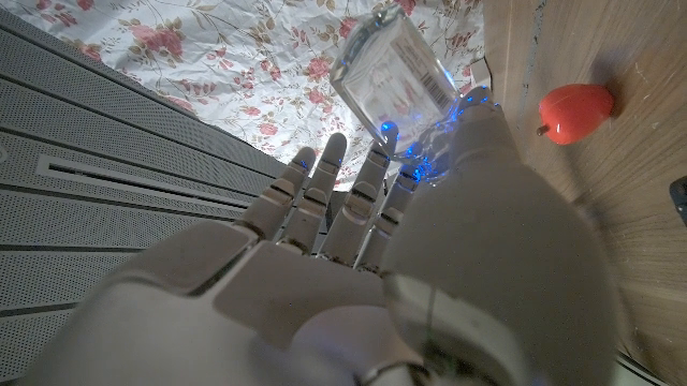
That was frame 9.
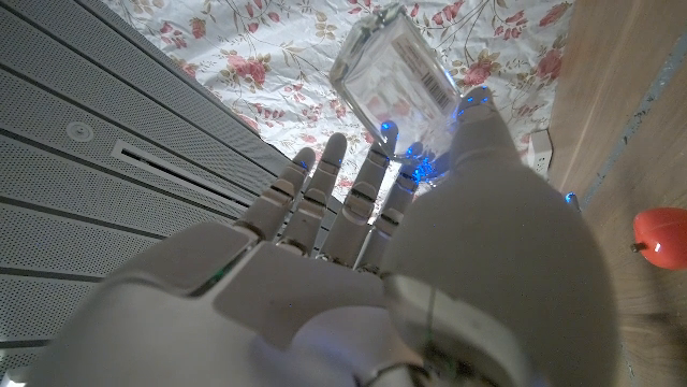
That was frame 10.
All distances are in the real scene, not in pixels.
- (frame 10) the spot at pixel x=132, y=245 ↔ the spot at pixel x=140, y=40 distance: 95 centimetres
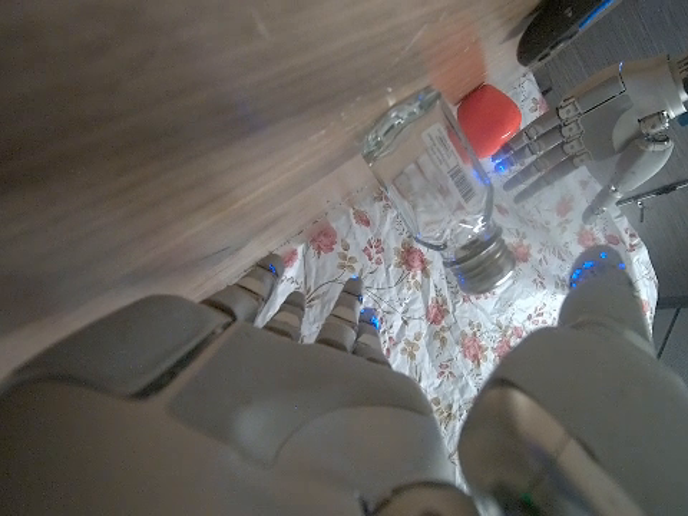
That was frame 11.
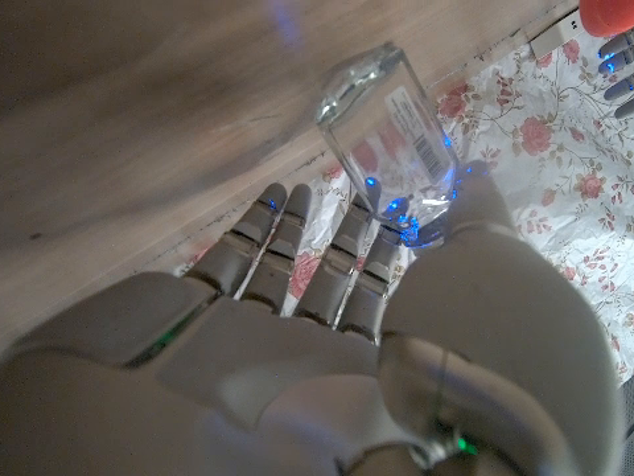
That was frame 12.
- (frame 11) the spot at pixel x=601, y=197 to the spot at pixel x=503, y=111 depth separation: 10 centimetres
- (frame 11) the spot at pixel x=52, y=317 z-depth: 11 centimetres
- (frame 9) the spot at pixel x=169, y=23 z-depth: 53 centimetres
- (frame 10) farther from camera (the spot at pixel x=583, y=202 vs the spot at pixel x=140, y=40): The spot at pixel x=140, y=40
